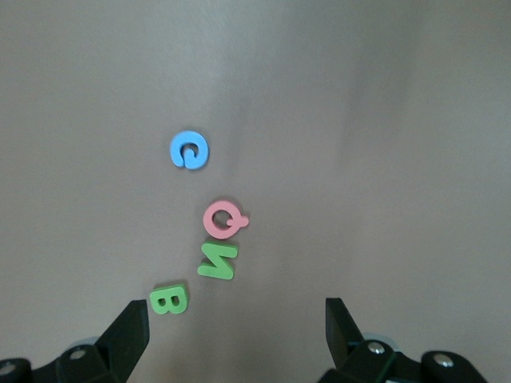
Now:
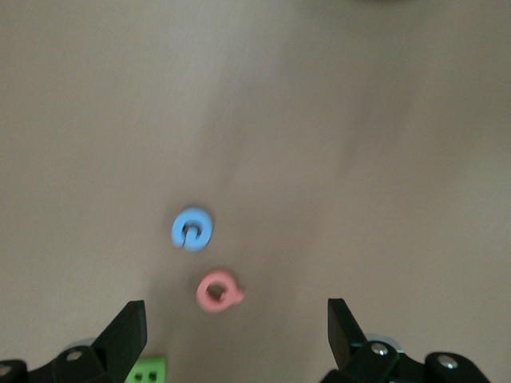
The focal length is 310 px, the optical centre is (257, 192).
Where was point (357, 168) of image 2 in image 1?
[342, 68]
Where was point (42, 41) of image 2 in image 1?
out of view
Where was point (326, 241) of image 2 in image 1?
[323, 146]
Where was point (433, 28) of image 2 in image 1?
out of view
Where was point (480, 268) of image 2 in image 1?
[493, 155]
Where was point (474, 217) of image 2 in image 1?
[477, 101]
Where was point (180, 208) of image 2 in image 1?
[175, 133]
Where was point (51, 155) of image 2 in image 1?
[53, 100]
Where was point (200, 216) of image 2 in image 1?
[195, 135]
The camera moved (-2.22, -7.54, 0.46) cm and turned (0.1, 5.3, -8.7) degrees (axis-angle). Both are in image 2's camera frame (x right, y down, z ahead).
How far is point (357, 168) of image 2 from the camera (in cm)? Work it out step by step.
Same point in image 1: (342, 68)
Lens distortion: small
Without the rotation = (342, 68) rotated by (-0.1, -5.3, 8.7) degrees = (329, 83)
Shift in y = 83 - 168 = -85 px
Pixels from centre = 83 - 192 = -109 px
Depth = (focal length * move down - pixels from centre * move ahead) / shift = (310 * (-7.54) - (-109) * 0.46) / (-85) = (-2337.4 - (-50.14)) / (-85) = -2287.26 / (-85) = 26.9 cm
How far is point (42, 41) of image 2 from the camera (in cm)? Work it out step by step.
Same point in image 1: out of view, so can't triangulate
Depth ~ 22.5 cm
